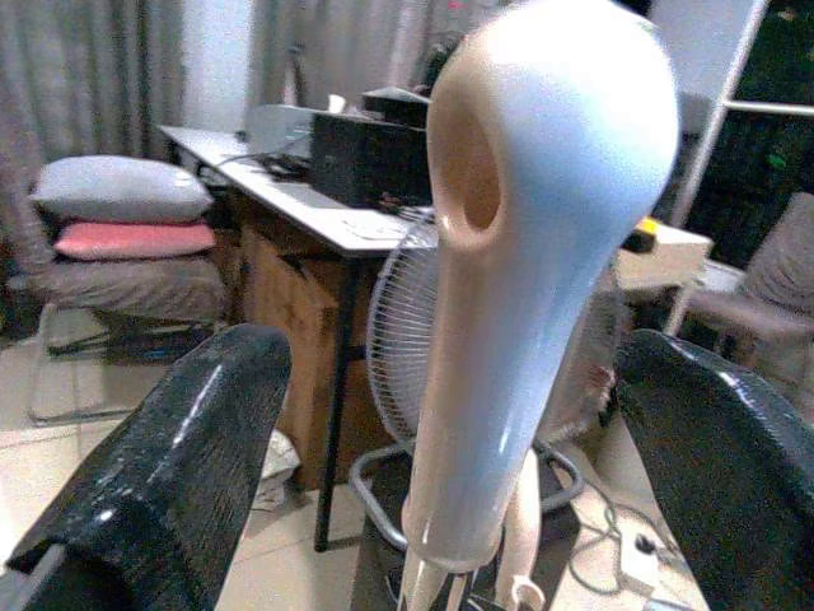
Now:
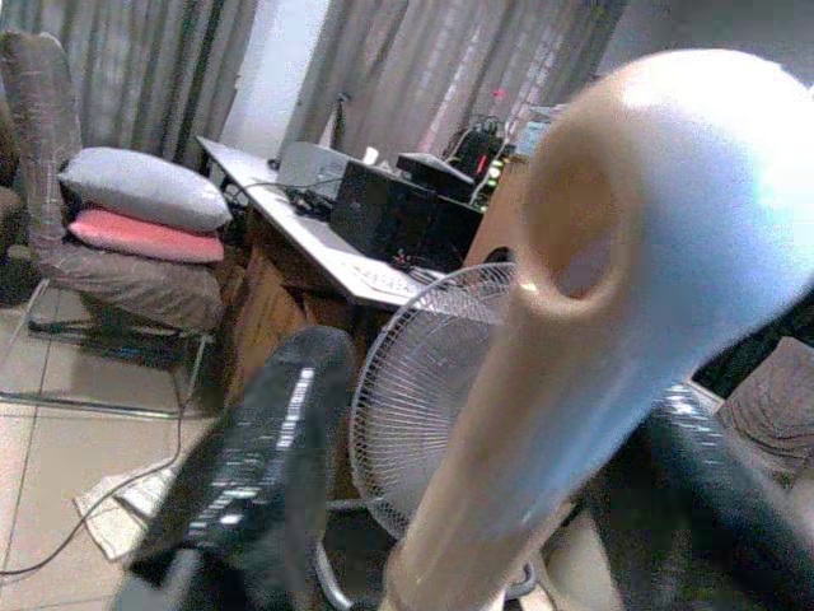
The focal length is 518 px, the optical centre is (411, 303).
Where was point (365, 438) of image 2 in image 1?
[387, 386]
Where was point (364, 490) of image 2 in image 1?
[398, 435]
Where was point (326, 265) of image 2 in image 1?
[314, 226]
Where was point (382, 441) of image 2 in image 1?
[404, 385]
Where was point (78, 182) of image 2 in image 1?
[51, 200]
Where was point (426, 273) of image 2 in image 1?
[415, 210]
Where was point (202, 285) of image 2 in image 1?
[202, 274]
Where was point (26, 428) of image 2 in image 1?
[73, 446]
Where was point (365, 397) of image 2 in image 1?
[378, 347]
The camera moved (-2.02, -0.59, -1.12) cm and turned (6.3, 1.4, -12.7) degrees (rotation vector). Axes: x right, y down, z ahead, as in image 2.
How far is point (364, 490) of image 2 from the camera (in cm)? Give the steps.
Match in image 1: (398, 435)
Lens distortion: small
Without the rotation = (398, 435) rotated by (-6.3, -1.4, 12.7) degrees = (349, 490)
Shift in x = 349 - 364 = -15 px
Pixels from centre = 349 - 411 = -62 px
Depth = (focal length × move right - pixels from centre × move ahead) / shift = (518 × (-2.02) - (-62) × (-1.12)) / (-15) = (-1046.36 - 69.44) / (-15) = -1115.8 / (-15) = 74.4 cm
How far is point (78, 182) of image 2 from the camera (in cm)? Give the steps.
Match in image 1: (51, 200)
Lens distortion: small
Without the rotation = (51, 200) rotated by (-6.3, -1.4, 12.7) degrees = (66, 180)
Shift in x = 66 - 78 = -12 px
Pixels from centre = 66 - 411 = -345 px
Depth = (focal length × move right - pixels from centre × move ahead) / shift = (518 × (-2.02) - (-345) × (-1.12)) / (-12) = (-1046.36 - 386.4) / (-12) = -1432.76 / (-12) = 119.4 cm
